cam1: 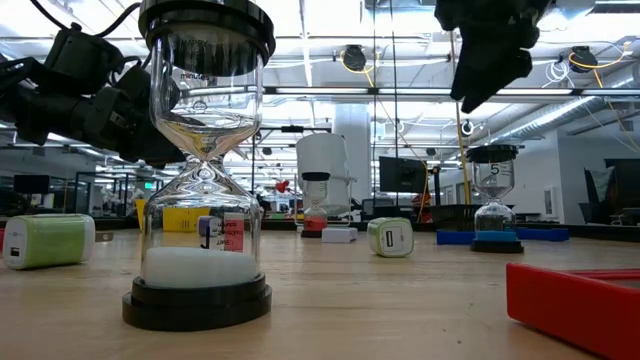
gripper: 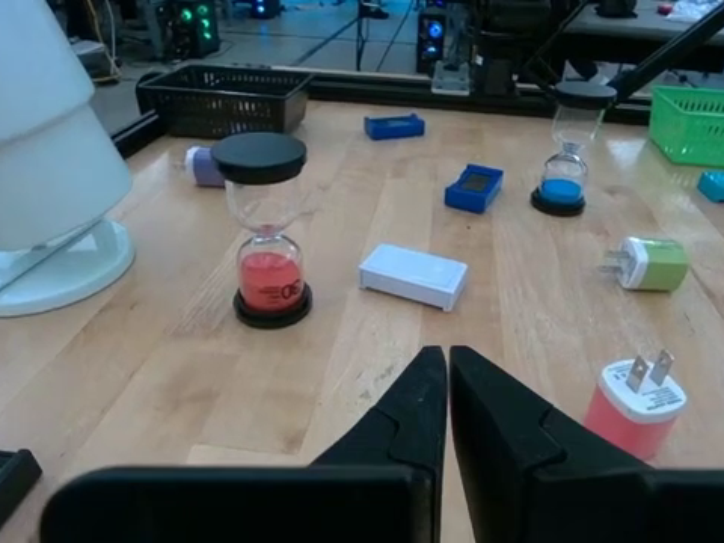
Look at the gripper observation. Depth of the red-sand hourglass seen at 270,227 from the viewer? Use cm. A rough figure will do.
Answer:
Approx. 26 centimetres.
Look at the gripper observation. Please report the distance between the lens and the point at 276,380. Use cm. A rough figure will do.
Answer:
Approx. 25 centimetres.
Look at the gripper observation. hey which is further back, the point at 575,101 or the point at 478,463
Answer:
The point at 575,101.
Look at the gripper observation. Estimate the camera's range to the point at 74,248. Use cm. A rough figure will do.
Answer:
Approx. 33 centimetres.
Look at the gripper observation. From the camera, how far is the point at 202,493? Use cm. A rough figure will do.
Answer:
Approx. 4 centimetres.
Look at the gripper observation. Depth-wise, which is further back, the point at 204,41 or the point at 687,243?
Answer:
The point at 204,41.
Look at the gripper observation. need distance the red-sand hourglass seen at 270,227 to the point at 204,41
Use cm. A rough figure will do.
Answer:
Approx. 407 centimetres.
